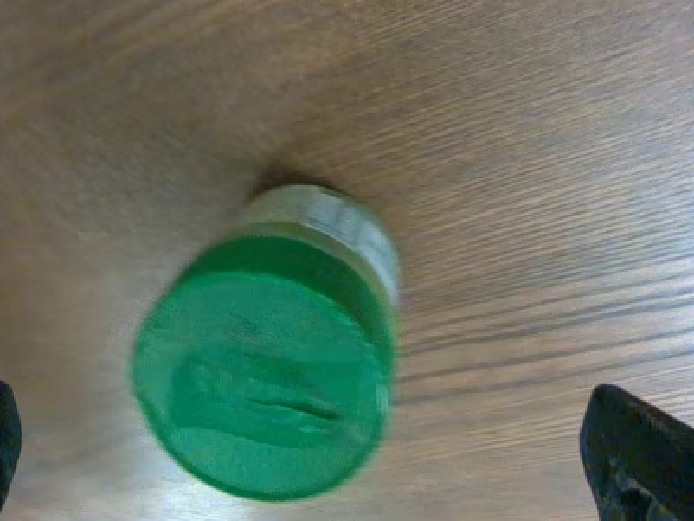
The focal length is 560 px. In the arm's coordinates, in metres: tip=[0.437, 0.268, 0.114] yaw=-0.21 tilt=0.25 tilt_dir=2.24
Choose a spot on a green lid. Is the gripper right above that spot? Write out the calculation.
Green lid: at (262, 348)
Spot straight below the gripper: (323, 324)
Offset right in the picture ≈ -0.014 m
Offset up in the picture ≈ -0.007 m
Picture right, in the arm's axes = (cos(yaw), sin(yaw)) = (cos(-0.21), sin(-0.21)) = (0.978, -0.208)
Picture up, in the arm's axes = (-sin(yaw), cos(yaw)) = (0.208, 0.978)
Move = offset right * picture right + offset up * picture up = -0.014 * (0.978, -0.208) + (-0.007) * (0.208, 0.978) = (-0.015, -0.004) m
New position = tip + move = (0.437, 0.268) + (-0.015, -0.004) = (0.422, 0.264) m
Distance to move = sqrt((-0.015)^2 + (-0.004)^2) = 0.016 m
Lined up (within 0.02 m)? 0.016 < 0.02, so yes
